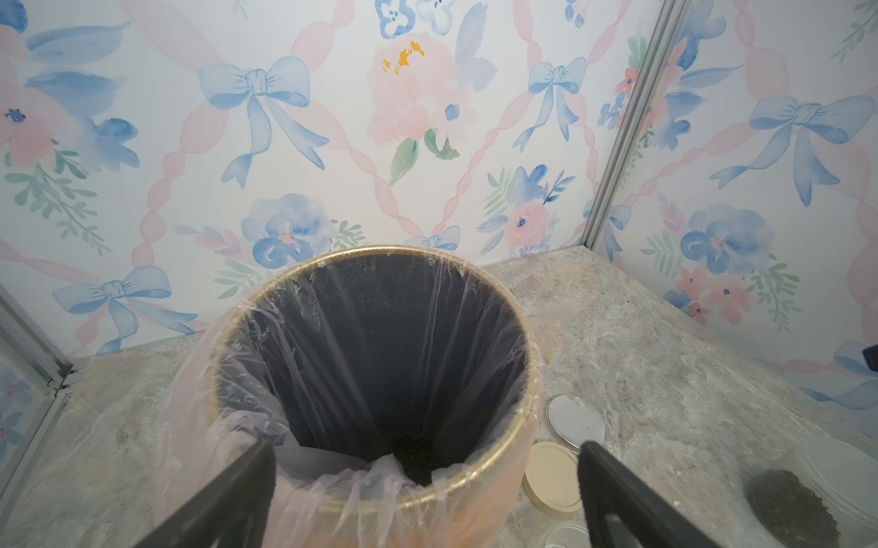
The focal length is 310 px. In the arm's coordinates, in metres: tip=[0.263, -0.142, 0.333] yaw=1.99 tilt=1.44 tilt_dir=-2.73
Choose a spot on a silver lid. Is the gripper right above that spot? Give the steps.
Silver lid: pixel (574, 421)
Spot straight below the gripper: (424, 541)
Error right in the image ≈ 0.225 m
Error up in the image ≈ 0.210 m
Image right, in the arm's axes = (cos(yaw), sin(yaw)) = (cos(1.99), sin(1.99)) = (-0.407, 0.913)
Image up, in the arm's axes = (-sin(yaw), cos(yaw)) = (-0.913, -0.407)
Move = error right × image right + error up × image up = 0.225 × (-0.407, 0.913) + 0.210 × (-0.913, -0.407) = (-0.283, 0.120) m
New position = tip + move = (0.263, -0.142) + (-0.283, 0.120) = (-0.020, -0.022) m
Distance to move = √((-0.283)² + 0.120²) = 0.307 m
Lined up (within 0.02 m)? 0.307 ≥ 0.02, so no
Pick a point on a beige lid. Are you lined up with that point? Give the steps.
Beige lid: pixel (550, 482)
Spot straight below the gripper: (424, 541)
Error right in the image ≈ 0.163 m
Error up in the image ≈ 0.131 m
Image right, in the arm's axes = (cos(yaw), sin(yaw)) = (cos(1.99), sin(1.99)) = (-0.407, 0.913)
Image up, in the arm's axes = (-sin(yaw), cos(yaw)) = (-0.913, -0.407)
Move = error right × image right + error up × image up = 0.163 × (-0.407, 0.913) + 0.131 × (-0.913, -0.407) = (-0.186, 0.096) m
New position = tip + move = (0.263, -0.142) + (-0.186, 0.096) = (0.077, -0.046) m
Distance to move = √((-0.186)² + 0.096²) = 0.209 m
Lined up (within 0.02 m)? 0.209 ≥ 0.02, so no
